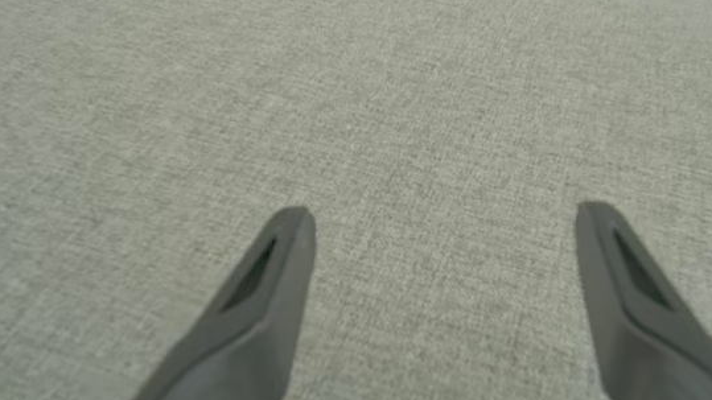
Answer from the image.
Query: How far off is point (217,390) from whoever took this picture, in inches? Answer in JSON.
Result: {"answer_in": 3.1}
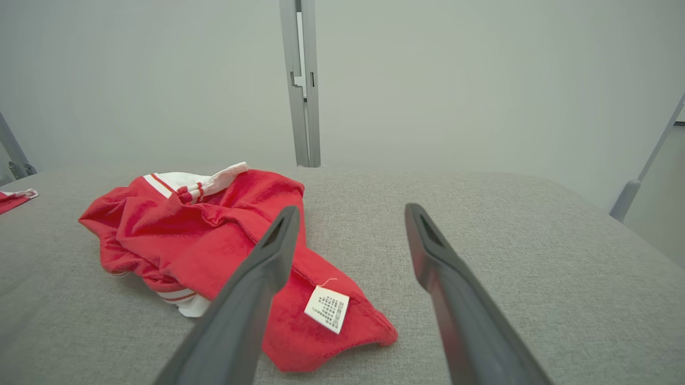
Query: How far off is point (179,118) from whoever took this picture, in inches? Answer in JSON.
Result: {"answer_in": 30.1}
